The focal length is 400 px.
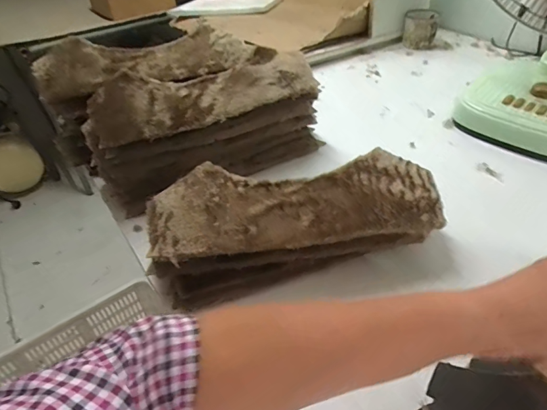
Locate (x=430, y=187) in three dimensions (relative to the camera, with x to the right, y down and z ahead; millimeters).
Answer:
(199, -22, 507)

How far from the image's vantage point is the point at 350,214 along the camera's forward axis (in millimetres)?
477

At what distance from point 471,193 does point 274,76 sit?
385 millimetres

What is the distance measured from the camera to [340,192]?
1.648ft

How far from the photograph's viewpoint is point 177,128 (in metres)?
0.58

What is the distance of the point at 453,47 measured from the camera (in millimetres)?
1054

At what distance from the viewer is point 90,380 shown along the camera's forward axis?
0.741 feet

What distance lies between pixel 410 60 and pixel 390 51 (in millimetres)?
72

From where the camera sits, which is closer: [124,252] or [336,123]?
[336,123]

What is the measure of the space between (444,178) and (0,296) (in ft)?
5.28

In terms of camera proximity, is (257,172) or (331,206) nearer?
(331,206)

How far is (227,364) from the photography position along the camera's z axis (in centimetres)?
25.0

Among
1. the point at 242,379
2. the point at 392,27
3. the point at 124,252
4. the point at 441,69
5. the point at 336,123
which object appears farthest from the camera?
the point at 124,252

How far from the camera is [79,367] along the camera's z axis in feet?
0.76

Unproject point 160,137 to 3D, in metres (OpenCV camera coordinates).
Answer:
(-0.160, -0.095, 0.562)

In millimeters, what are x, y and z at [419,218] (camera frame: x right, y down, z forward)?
(175, 16, 477)

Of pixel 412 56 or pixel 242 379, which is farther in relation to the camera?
pixel 412 56

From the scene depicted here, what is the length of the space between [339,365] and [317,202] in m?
0.25

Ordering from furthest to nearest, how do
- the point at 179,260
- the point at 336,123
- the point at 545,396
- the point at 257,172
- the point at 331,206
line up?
the point at 336,123, the point at 257,172, the point at 331,206, the point at 179,260, the point at 545,396

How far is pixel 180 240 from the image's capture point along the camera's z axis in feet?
1.47

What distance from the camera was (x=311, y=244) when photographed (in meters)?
0.46

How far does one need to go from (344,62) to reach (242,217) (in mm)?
677

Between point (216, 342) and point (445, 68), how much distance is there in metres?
0.90
